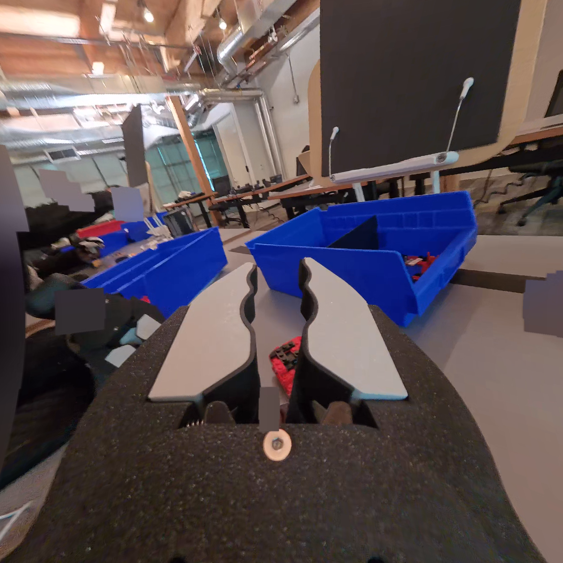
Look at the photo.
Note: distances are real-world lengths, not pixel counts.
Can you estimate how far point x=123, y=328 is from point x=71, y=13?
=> 531.3 centimetres
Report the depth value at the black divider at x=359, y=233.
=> 41.3 centimetres
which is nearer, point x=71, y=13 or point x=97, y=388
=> Point x=97, y=388
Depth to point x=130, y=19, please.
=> 354.7 centimetres
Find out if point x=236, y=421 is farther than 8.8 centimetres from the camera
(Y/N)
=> Y
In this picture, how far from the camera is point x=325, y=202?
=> 201.8 centimetres
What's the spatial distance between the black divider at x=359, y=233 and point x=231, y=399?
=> 39.3 centimetres
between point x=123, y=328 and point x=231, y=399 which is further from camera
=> Point x=123, y=328
